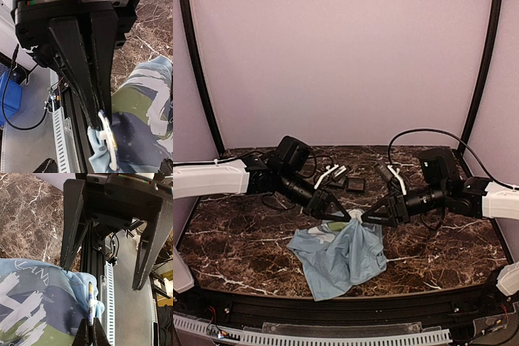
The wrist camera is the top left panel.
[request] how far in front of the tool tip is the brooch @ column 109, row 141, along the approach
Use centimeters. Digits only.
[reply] 1.5
